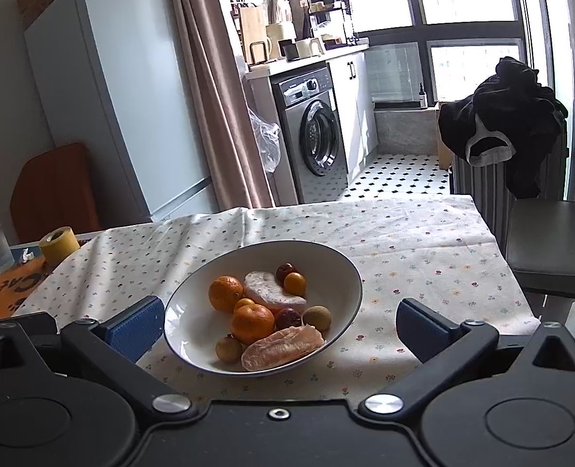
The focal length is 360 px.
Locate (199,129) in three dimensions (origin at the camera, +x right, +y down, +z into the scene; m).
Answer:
(-0.334, -0.395, 1.310)

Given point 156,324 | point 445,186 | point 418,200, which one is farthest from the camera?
point 445,186

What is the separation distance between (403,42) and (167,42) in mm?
2031

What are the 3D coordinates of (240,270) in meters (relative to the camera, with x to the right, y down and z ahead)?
(-0.057, 0.045, 0.440)

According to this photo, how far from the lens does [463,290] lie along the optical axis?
13.97 inches

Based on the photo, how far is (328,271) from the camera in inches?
15.79

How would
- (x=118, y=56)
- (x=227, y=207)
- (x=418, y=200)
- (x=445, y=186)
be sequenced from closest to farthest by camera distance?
(x=418, y=200)
(x=118, y=56)
(x=227, y=207)
(x=445, y=186)

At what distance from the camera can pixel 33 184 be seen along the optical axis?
1.14 metres

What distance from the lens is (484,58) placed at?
2.21 metres

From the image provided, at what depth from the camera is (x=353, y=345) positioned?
330 millimetres

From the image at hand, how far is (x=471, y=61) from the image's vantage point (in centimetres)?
227.5

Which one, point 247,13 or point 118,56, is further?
point 247,13

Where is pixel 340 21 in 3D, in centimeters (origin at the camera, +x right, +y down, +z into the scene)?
(42.2, -163.7, 244.0)

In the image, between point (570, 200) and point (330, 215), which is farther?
point (570, 200)

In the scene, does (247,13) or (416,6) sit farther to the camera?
(416,6)

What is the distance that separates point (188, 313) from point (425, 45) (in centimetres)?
273.3

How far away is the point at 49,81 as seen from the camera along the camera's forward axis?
3.556ft

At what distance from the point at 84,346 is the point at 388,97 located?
305.3 cm

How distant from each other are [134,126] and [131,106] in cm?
6.7

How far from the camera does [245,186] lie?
143.2cm

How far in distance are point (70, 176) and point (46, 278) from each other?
0.71 m

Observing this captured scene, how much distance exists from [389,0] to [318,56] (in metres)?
1.07

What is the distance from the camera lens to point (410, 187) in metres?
2.25
